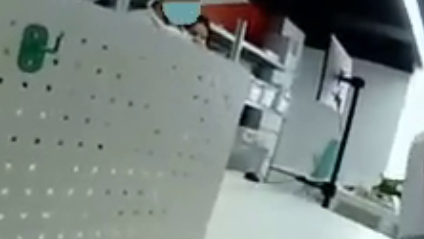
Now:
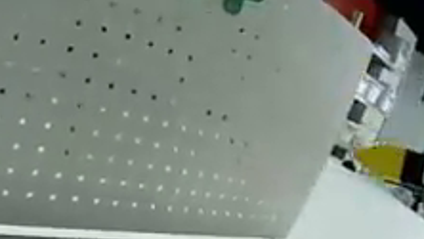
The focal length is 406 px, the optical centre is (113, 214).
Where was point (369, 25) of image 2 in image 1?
[254, 33]
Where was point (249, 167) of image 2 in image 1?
[132, 231]
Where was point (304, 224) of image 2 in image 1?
out of view
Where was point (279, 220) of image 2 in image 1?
out of view
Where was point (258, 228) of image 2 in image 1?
out of view
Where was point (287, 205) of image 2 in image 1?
out of view
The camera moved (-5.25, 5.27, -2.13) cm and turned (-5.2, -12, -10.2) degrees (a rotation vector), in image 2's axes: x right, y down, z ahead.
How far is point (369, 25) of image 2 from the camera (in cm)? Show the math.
Same point in image 1: (254, 33)
Lens distortion: too large to triangulate
Depth by eye ~ 351.2 cm
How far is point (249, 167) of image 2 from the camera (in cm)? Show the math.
Same point in image 1: (132, 231)
Lens distortion: too large to triangulate
Depth by eye ~ 52.0 cm
